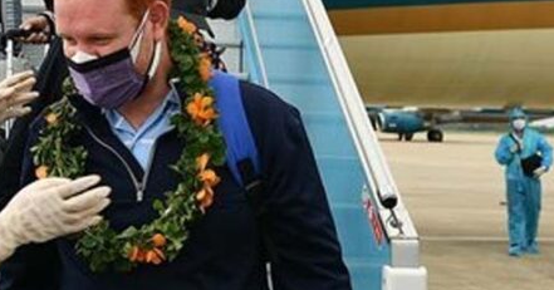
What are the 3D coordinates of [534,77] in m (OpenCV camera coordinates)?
(2.31, -0.62, 9.26)

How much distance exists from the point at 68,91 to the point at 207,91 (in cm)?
26

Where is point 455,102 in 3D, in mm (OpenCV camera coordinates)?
(1701, -414, 9827)

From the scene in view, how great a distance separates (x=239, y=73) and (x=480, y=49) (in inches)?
185

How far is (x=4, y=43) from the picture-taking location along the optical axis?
13.3 feet

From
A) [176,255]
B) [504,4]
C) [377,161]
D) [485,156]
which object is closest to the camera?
[176,255]

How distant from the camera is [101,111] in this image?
176 cm

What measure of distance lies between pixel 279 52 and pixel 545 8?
544cm

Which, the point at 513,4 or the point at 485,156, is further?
the point at 485,156

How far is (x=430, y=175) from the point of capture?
25438mm

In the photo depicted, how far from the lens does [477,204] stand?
56.7 ft

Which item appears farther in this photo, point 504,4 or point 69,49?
point 504,4

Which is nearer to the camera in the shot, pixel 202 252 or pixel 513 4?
pixel 202 252

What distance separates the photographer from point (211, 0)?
3029 millimetres

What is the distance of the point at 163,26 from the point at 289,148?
0.30m

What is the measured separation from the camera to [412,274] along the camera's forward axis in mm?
2301

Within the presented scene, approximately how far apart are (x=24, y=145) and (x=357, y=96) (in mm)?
1432

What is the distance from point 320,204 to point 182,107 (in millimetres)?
291

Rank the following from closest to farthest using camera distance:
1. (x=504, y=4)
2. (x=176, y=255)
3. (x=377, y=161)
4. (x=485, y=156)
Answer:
(x=176, y=255) → (x=377, y=161) → (x=504, y=4) → (x=485, y=156)

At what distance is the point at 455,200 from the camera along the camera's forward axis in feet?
59.1

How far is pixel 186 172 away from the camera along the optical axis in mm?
1681

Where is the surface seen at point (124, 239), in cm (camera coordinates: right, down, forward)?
(-25, 15, 165)

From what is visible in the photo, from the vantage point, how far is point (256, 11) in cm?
471
